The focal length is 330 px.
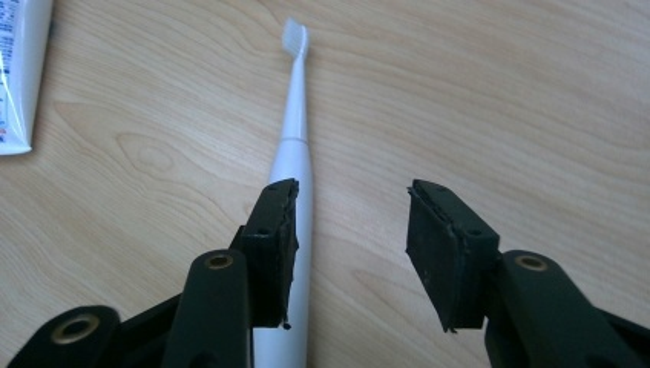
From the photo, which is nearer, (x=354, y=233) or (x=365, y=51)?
(x=354, y=233)

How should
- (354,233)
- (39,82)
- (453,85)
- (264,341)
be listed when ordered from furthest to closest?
1. (39,82)
2. (453,85)
3. (354,233)
4. (264,341)

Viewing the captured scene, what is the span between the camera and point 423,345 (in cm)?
15.2

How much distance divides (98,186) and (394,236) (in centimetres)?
17.2

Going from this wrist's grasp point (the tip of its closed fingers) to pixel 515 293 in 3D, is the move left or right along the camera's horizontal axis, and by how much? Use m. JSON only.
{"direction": "right", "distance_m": 0.026}

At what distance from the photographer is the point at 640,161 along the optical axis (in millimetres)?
172

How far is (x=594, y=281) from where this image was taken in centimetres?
15.5

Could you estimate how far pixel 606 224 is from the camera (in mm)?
163

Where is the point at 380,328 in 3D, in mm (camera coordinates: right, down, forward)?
(27, 68, 156)

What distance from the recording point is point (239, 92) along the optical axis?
0.208 meters

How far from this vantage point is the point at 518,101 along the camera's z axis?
7.45 inches

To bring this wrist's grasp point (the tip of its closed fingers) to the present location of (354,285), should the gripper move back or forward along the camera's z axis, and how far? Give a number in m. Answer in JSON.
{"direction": "forward", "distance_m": 0.051}

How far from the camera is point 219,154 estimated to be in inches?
7.67

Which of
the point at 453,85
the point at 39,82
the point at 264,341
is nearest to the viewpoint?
the point at 264,341

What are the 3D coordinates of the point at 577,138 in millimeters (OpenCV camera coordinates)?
(137, -24, 179)

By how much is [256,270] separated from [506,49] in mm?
206

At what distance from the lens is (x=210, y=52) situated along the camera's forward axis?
22.1 centimetres

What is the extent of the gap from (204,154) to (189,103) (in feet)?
0.126

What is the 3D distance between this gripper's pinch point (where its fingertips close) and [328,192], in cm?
6.9

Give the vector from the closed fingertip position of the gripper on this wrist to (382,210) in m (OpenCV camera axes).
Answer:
(0.022, 0.008, 0.063)

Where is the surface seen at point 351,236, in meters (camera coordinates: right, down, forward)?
(0.014, 0.027, 0.172)

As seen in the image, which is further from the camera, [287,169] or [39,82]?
[39,82]

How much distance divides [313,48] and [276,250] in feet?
0.575

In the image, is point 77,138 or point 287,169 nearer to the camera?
point 287,169

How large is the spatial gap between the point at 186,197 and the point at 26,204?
9.7 cm

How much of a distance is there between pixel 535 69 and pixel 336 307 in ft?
0.583

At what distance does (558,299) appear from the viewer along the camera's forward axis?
57 millimetres
